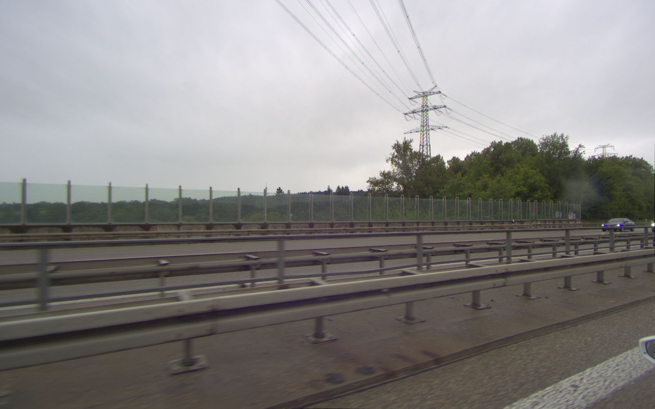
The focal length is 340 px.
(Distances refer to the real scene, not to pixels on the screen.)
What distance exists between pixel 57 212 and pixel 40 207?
81 centimetres

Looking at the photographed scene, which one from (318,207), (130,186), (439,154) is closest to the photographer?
(130,186)

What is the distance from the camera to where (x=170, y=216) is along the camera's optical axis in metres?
22.5

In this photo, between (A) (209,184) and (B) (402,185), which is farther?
(B) (402,185)

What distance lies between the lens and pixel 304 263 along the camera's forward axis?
6355mm

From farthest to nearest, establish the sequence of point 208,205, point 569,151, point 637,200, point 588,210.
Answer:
point 637,200, point 588,210, point 569,151, point 208,205

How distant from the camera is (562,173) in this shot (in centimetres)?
5268

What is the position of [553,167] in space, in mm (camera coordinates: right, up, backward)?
(34976, 5892, -52629)

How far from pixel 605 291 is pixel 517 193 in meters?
50.2

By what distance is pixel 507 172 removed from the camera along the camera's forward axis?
177ft

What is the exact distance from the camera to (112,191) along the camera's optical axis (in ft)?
68.4

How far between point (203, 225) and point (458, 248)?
62.7 feet

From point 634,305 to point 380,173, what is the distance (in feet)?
187

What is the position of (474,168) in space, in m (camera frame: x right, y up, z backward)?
(26.17, 6.73, -60.95)

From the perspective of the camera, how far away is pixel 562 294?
18.6 feet

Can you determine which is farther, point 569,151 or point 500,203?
point 569,151

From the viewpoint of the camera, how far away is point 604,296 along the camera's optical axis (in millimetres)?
5618

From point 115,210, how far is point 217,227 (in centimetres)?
623

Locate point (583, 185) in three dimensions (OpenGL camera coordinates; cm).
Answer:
(3954, 315, -5245)

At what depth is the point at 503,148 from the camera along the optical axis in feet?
204

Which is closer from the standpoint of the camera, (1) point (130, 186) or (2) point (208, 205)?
(1) point (130, 186)

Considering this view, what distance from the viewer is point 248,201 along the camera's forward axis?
24996 millimetres

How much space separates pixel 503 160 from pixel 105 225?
62.5m
